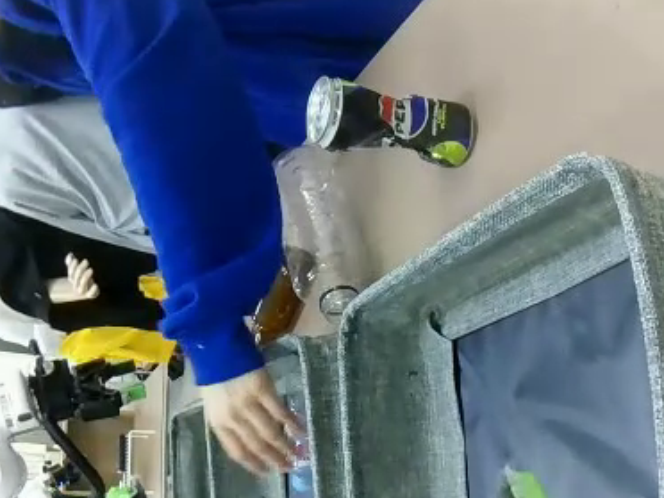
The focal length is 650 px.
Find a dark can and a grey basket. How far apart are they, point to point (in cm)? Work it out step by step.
Dark can: pixel (347, 115), depth ≈ 46.7 cm
Grey basket: pixel (593, 215), depth ≈ 33.9 cm
Gap in the image plane ≈ 16.3 cm
Depth gap = 46.7 - 33.9 = 12.8 cm
Distance = sqrt(gap in the image plane^2 + depth gap^2) = sqrt(16.3^2 + 12.8^2) = 20.7 cm
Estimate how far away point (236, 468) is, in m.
0.802
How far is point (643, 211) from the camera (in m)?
0.259
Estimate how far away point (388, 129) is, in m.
0.485
